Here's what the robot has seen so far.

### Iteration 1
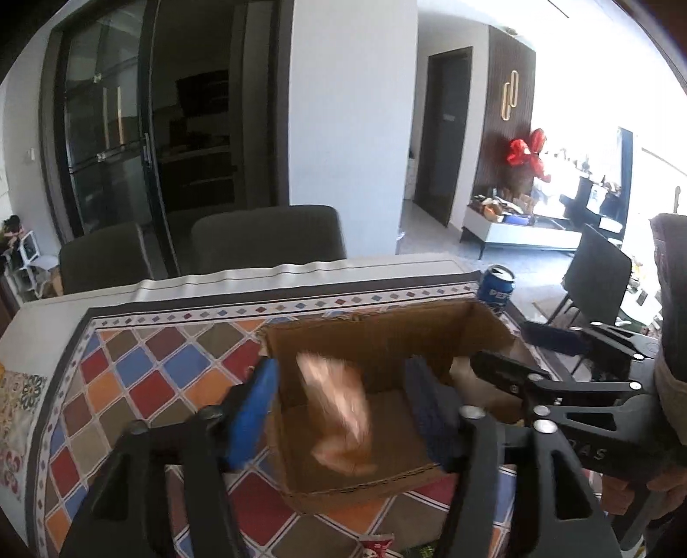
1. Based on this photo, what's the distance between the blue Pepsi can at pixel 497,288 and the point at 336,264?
349 mm

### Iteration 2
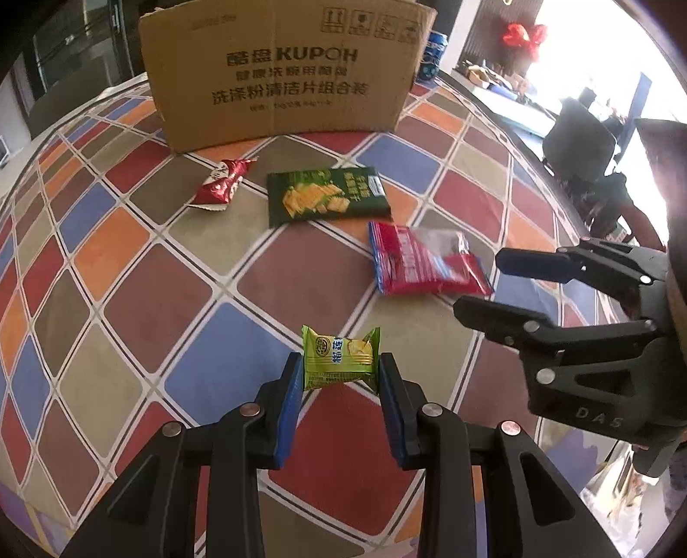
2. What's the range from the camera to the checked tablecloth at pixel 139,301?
135 mm
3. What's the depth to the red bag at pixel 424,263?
157 mm
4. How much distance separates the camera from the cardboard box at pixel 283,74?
164 mm
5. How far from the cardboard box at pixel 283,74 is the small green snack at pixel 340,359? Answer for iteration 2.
211 mm
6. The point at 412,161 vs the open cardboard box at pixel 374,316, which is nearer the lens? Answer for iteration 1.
the open cardboard box at pixel 374,316
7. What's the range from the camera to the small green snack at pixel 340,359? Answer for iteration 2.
111 mm
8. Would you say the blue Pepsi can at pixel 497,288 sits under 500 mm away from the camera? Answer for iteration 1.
yep
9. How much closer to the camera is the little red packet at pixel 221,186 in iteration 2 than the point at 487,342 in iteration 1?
91 mm
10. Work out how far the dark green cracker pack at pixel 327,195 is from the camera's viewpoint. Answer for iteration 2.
178 mm
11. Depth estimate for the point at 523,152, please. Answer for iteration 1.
1861 mm
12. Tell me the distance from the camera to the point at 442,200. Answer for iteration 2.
211 mm
